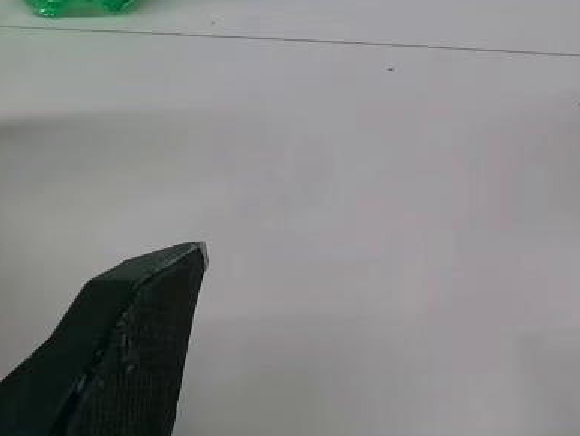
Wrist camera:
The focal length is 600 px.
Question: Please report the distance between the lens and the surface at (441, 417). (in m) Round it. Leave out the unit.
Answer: 0.12

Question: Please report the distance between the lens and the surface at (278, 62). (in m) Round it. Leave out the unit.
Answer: 0.23

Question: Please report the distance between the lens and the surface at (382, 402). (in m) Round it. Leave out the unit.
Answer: 0.12

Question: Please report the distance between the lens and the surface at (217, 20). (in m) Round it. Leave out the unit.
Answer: 0.26

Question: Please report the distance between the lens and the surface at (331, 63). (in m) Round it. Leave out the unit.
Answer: 0.23

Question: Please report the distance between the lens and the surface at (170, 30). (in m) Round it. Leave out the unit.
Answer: 0.25

